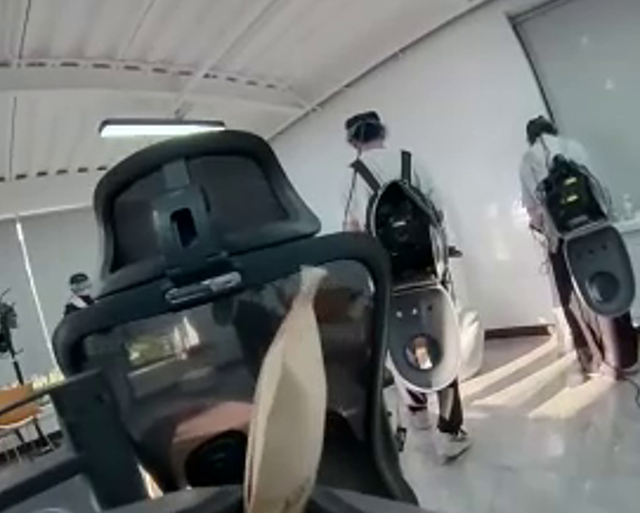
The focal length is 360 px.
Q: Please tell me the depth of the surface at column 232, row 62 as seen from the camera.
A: About 9.7 ft from the camera.
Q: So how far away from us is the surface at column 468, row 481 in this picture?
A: The camera is 4.0 ft from the surface at column 468, row 481.
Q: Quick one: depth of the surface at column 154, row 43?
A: About 7.7 ft from the camera.
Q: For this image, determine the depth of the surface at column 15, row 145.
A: The camera is 8.7 ft from the surface at column 15, row 145.
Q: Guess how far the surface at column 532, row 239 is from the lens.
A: Looks like 9.0 ft.
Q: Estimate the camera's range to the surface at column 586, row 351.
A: The surface at column 586, row 351 sits about 6.4 ft away.
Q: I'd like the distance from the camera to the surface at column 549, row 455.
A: Somewhere near 4.0 ft.
